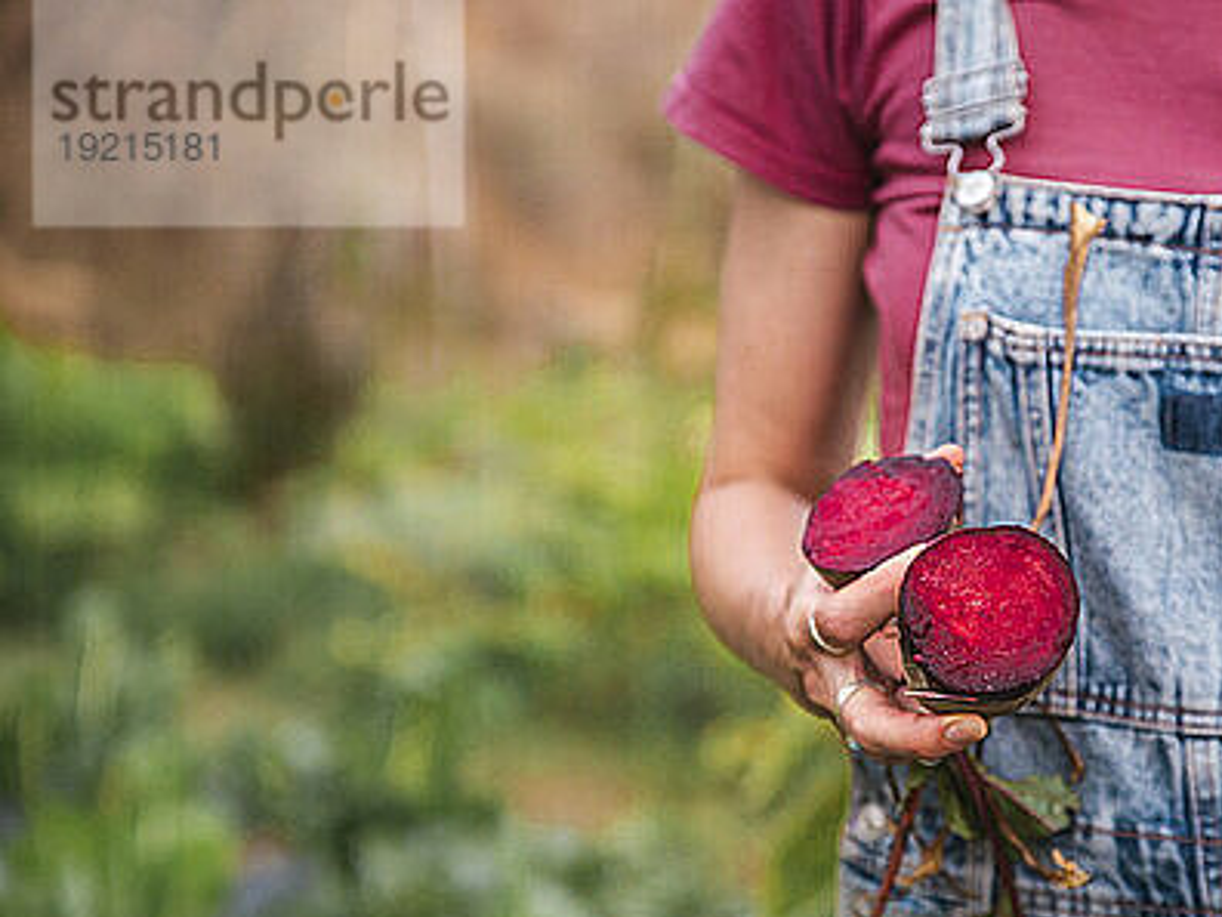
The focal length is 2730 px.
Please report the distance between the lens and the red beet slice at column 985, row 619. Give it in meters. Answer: 1.029
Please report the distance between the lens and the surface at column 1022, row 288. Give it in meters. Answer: 1.138
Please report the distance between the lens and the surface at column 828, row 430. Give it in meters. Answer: 1.267
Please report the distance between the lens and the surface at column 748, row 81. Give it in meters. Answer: 1.205
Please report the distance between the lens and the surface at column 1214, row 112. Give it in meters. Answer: 1.137
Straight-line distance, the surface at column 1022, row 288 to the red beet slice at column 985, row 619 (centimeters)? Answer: 17.6
